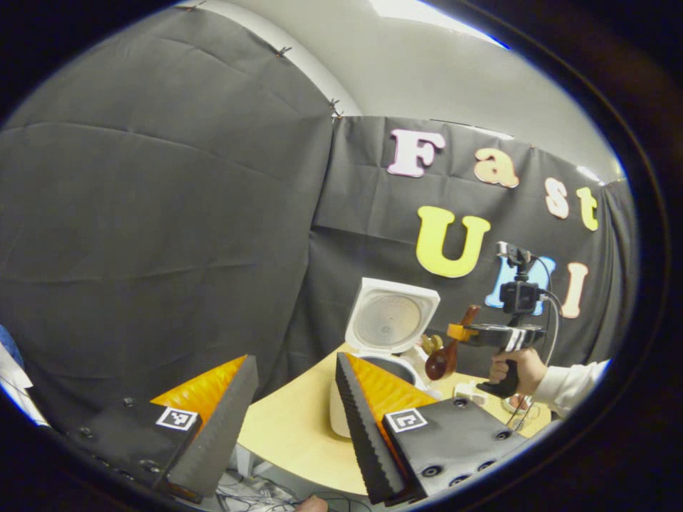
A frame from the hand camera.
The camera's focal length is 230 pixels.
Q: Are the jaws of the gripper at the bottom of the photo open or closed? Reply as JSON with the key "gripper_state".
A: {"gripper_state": "open"}
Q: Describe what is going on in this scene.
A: A gripper with black and orange jaws is in front of a light wooden table that holds a white appliance with its lid raised. On the right, a person's hand holds another gripper device that is gripping a brown spoon or ladle. Black cloth hangs behind the table, with large colourful letters attached to it.
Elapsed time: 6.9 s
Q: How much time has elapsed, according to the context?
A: The elapsed time is 6.9 s.
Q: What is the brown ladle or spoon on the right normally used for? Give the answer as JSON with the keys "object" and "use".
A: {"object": "brown ladle or spoon", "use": "scooping, stirring or serving food"}
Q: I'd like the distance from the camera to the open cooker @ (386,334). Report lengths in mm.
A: It's roughly 720 millimetres from the lens.
